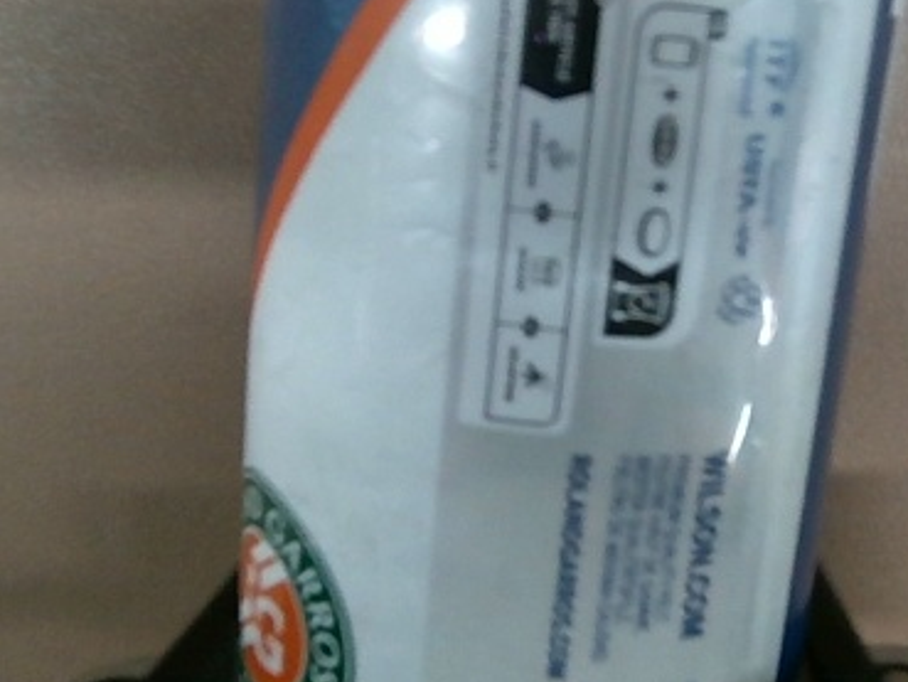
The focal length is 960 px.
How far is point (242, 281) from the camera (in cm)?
15.7
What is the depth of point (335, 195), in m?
0.092
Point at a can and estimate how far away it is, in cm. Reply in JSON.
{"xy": [589, 176], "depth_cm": 8.9}
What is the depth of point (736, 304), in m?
0.095
